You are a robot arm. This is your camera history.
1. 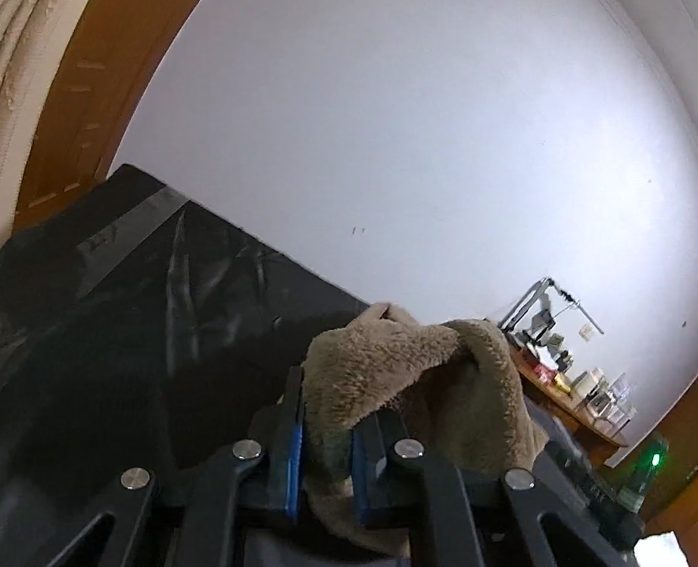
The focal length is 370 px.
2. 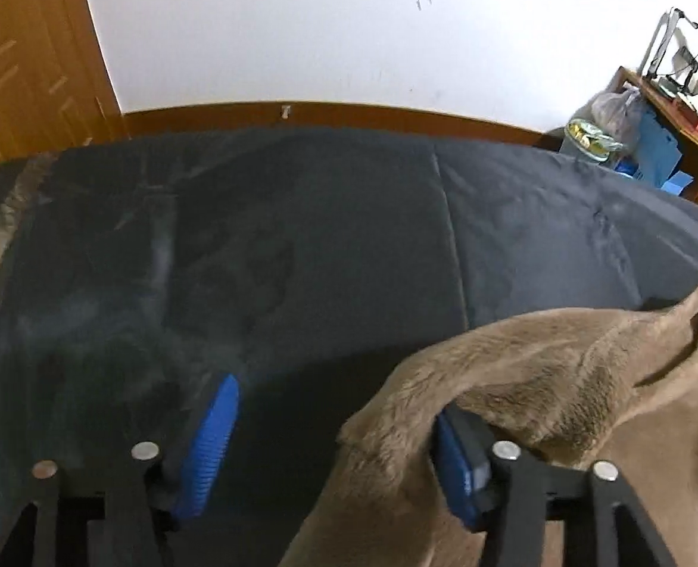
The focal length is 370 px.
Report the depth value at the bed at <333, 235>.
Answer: 0.23 meters.
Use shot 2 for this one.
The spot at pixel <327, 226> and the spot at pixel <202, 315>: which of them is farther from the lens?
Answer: The spot at pixel <327, 226>.
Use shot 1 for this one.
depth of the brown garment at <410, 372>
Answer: 0.10 meters.
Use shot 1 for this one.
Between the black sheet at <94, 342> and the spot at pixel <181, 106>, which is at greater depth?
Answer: The spot at pixel <181, 106>.
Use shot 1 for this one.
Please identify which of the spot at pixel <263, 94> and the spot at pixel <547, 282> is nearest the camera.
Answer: The spot at pixel <263, 94>.
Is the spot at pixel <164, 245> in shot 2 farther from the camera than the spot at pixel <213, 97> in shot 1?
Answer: No.
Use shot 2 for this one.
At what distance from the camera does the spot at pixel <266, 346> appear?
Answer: 0.18 meters.
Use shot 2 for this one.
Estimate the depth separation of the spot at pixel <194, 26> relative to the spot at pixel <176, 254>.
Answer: 0.78 meters.
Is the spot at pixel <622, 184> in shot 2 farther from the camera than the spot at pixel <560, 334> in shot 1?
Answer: No.
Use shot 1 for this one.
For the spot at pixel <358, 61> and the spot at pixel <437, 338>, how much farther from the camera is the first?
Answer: 1.26 meters.
